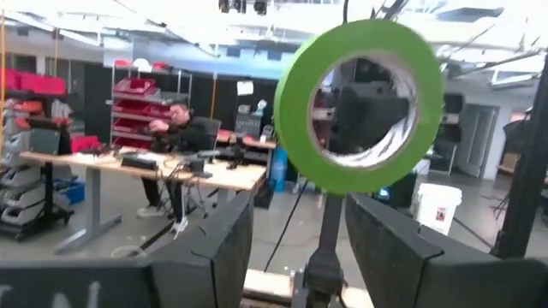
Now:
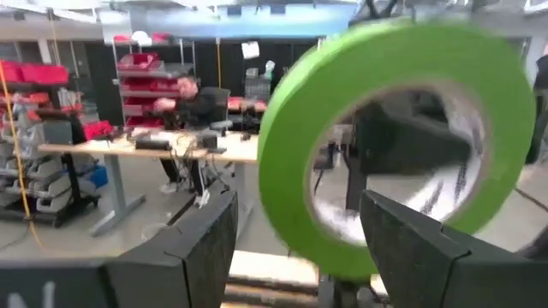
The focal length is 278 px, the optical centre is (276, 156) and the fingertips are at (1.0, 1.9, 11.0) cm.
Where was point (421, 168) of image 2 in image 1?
[383, 129]
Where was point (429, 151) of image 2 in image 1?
[385, 111]
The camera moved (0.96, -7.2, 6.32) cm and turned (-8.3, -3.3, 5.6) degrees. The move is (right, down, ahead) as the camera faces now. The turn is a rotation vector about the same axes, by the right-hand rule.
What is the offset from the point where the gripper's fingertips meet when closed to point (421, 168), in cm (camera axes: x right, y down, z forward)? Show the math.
In image 1: (383, 129)
Lens distortion: small
Corrected for the turn = (383, 129) rotated by (8.3, 3.3, -5.6) degrees = (400, 75)
Parallax in y = 75 - 168 = -93 px
Pixels from centre = 75 - 156 = -81 px
Depth = (focal length * move down - pixels from centre * move ahead) / parallax = (278 * (-7.2) - (-81) * 6.32) / (-93) = (-2001.6 - (-511.92)) / (-93) = -1489.68 / (-93) = 16.0 cm
Right of the camera = (x - centre x) * depth / focal length = (421 - 276) * 16.0 / 278 = 8.3 cm
Down from the camera = (y - centre y) * depth / focal length = (168 - 156) * 16.0 / 278 = 0.7 cm
From the fingertips = (right, down, depth) - fingertips = (8.3, 0.7, 16.0) - (1.0, 1.9, 11.0) = (7.3, -1.2, 5.0) cm
Between the fingers? no
